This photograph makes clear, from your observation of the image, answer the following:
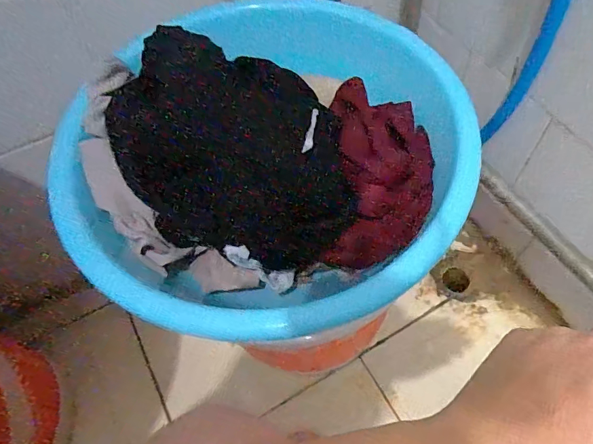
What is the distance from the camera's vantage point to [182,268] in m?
0.37

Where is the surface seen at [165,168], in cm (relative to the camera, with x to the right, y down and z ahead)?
(-10.5, -4.3, 35.9)

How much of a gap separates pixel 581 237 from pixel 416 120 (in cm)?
30.7

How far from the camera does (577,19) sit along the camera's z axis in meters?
0.41

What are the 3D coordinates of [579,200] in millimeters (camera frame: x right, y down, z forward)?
(357, -26, 495)

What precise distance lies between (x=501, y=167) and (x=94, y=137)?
1.638ft

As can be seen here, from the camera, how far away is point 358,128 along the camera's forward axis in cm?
37.9

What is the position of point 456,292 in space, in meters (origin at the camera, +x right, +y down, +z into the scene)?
(0.278, 0.123, 0.693)

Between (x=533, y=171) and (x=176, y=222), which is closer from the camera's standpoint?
(x=176, y=222)

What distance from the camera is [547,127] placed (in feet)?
1.63

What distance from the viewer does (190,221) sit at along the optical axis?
0.37 meters

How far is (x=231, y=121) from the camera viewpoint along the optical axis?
15.06 inches

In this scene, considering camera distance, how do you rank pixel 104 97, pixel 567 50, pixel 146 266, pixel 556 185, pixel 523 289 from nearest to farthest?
pixel 146 266, pixel 104 97, pixel 567 50, pixel 556 185, pixel 523 289

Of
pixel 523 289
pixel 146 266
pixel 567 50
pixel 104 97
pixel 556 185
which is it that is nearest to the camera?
pixel 146 266

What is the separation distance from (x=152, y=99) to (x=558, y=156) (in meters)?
0.47

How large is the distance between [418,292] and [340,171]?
15.28 inches

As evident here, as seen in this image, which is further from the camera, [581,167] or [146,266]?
[581,167]

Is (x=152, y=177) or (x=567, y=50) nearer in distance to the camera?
(x=152, y=177)

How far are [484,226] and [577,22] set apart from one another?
36.9cm

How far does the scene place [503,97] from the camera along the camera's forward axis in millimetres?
549

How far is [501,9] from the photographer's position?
20.07 inches

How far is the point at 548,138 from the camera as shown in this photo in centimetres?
50.1

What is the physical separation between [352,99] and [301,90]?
0.182 feet
